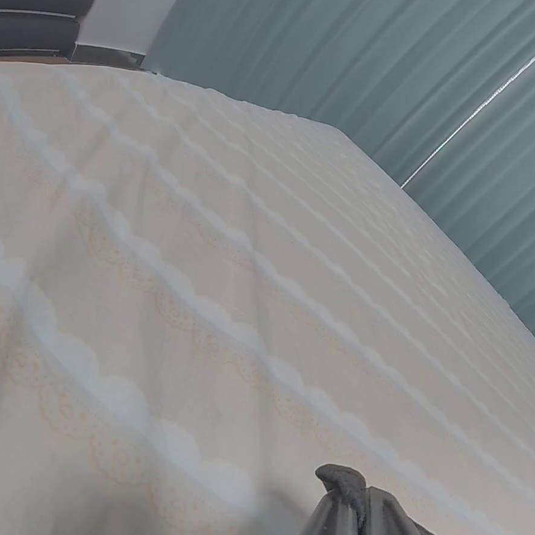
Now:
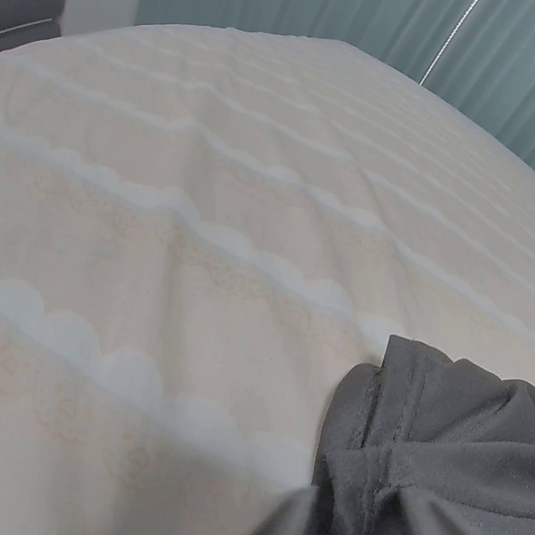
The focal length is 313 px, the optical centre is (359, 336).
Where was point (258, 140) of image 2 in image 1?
[119, 306]
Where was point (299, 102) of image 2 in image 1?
[229, 219]
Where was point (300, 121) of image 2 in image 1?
[211, 258]
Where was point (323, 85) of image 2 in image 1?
[282, 187]
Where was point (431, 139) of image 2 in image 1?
[395, 272]
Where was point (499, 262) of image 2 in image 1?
[436, 488]
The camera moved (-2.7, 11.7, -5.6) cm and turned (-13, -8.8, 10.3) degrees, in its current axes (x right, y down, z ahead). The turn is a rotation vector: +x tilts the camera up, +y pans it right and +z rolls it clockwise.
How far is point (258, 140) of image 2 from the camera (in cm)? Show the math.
Match in image 1: (119, 306)
Lens distortion: too large to triangulate
Estimated depth ≈ 19.9 cm
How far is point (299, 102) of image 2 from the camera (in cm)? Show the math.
Match in image 1: (229, 219)
Lens distortion: too large to triangulate
Estimated depth ≈ 27.7 cm
